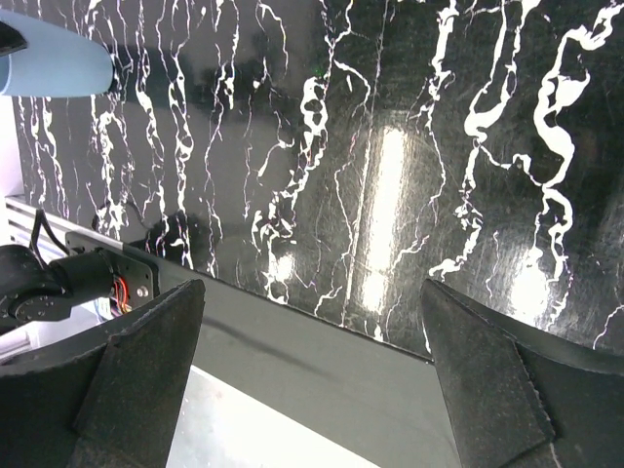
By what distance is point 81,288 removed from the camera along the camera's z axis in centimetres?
45.4

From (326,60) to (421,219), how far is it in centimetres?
14.2

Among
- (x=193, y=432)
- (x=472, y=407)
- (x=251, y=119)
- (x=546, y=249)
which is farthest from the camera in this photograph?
(x=193, y=432)

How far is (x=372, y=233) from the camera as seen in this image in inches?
11.89

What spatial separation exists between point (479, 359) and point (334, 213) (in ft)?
0.746

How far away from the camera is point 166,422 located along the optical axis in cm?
11.1

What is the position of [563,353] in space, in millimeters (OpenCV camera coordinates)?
(49, 23, 75)

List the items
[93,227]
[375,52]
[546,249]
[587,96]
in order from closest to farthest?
[587,96] → [546,249] → [375,52] → [93,227]

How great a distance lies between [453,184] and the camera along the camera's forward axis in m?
0.262

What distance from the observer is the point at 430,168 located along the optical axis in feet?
0.880

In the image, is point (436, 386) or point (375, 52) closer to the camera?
point (375, 52)

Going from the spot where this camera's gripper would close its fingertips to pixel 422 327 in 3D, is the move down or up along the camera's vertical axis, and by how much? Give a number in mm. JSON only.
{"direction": "down", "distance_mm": 50}

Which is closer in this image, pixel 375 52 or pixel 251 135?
pixel 375 52

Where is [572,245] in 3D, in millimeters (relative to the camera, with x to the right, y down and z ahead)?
(158, 4, 232)

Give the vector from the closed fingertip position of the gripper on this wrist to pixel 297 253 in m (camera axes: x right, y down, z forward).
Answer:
(-0.014, -0.005, 0.195)

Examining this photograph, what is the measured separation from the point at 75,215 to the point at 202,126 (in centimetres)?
29.4

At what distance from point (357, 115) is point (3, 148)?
0.637 m

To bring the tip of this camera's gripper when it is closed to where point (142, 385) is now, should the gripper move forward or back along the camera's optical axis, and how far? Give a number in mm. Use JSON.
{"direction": "back", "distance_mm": 53}

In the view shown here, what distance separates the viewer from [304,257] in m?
0.342

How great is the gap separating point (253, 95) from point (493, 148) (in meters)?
0.205

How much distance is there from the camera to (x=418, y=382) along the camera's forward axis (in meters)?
0.305

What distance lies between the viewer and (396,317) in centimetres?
30.6

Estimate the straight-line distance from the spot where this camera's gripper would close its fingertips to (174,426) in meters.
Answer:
0.066

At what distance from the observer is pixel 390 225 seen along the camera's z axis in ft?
0.961

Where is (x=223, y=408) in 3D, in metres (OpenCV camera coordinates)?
(-0.107, 0.198, 0.443)

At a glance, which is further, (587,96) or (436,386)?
(436,386)
